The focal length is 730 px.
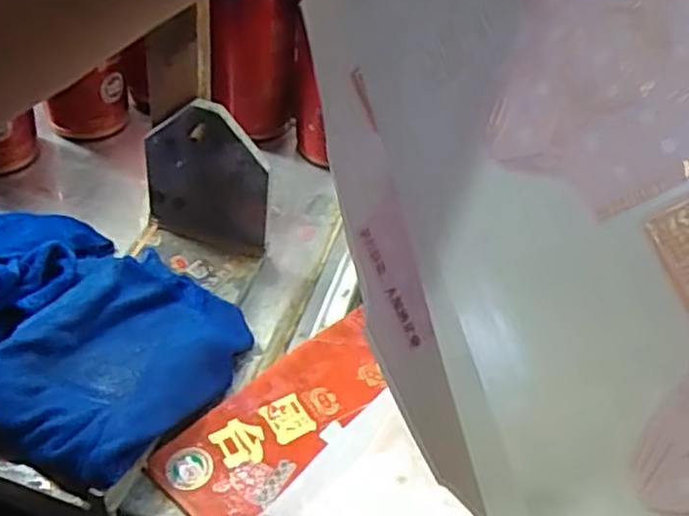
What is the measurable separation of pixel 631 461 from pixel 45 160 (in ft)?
1.842

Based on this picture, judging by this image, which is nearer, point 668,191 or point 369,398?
point 668,191

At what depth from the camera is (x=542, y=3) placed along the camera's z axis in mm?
239

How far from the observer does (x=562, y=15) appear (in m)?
0.233

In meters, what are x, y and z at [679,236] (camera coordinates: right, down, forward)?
(0.092, -0.006, 0.204)

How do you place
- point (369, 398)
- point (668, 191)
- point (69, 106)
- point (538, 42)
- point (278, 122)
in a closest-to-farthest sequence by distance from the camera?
point (668, 191), point (538, 42), point (369, 398), point (69, 106), point (278, 122)

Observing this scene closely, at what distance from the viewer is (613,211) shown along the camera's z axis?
0.216 metres

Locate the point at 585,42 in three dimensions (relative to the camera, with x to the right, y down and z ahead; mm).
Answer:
(73, -66, 226)

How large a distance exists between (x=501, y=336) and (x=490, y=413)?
0.081 feet

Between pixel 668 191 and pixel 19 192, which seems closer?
pixel 668 191

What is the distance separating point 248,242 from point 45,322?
0.547 ft

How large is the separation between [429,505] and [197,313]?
0.654 ft

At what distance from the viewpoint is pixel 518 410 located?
0.227 metres

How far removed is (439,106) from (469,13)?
0.109ft

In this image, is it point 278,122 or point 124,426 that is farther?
point 278,122

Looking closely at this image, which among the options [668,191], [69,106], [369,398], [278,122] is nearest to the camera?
[668,191]

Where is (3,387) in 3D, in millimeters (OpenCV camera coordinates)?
(-199, 75, 416)

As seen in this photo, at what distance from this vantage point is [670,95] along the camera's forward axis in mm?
207

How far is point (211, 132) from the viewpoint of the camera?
511mm

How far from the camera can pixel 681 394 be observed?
19.9 cm

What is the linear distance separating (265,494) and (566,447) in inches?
10.13

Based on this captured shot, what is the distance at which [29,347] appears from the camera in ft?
1.445

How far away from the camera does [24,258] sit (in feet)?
1.614
